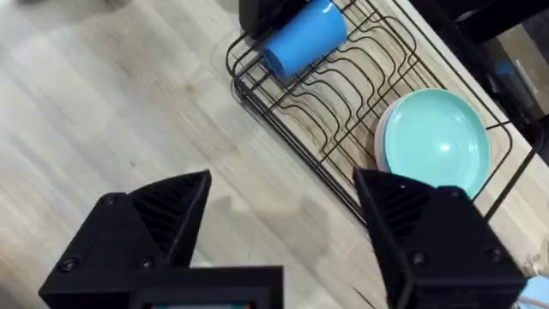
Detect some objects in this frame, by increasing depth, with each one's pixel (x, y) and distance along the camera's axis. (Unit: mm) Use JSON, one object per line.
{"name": "blue plastic cup", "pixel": [319, 28], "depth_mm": 415}
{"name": "turquoise plate", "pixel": [434, 137], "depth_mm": 477}
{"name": "black wire dish rack", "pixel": [328, 112], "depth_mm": 492}

